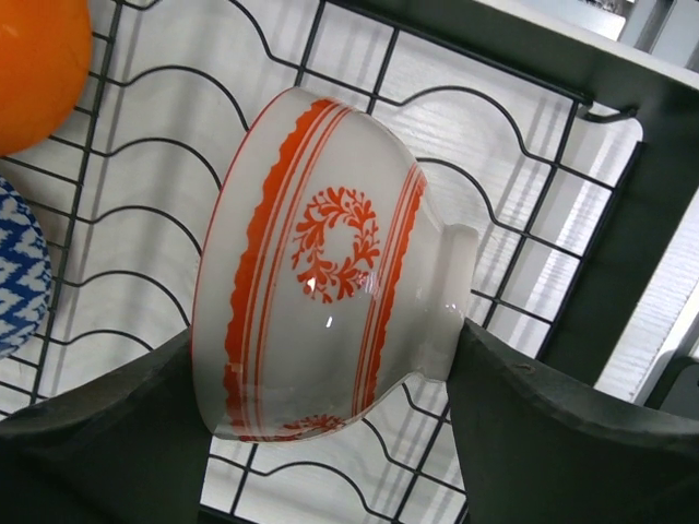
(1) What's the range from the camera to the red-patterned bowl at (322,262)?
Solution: Roughly 0.101 metres from the viewpoint.
